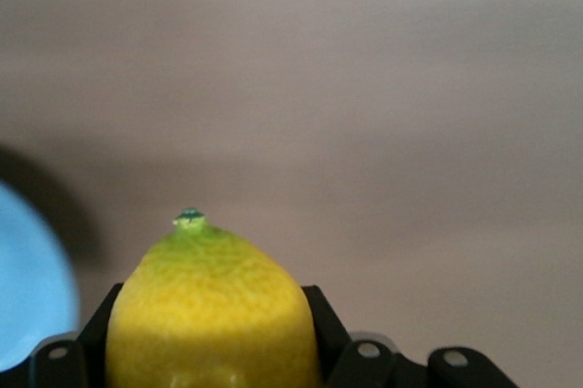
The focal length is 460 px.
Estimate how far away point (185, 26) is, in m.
0.248
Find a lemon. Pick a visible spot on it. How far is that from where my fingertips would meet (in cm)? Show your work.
Where the fingertips would meet: pixel (219, 299), depth ≈ 16.4 cm
Lemon: pixel (211, 332), depth ≈ 10.1 cm
Ahead = object depth − fingertip depth = 10.1 − 16.4 = -6.3 cm
Right of the fingertips ≈ 0.2 cm
Down from the fingertips ≈ -1.6 cm
Distance = √(ahead² + right² + down²) = √((-6.3)² + 0.2² + (-1.6)²) = 6.5 cm
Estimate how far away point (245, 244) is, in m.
0.129
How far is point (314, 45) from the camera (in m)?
0.258
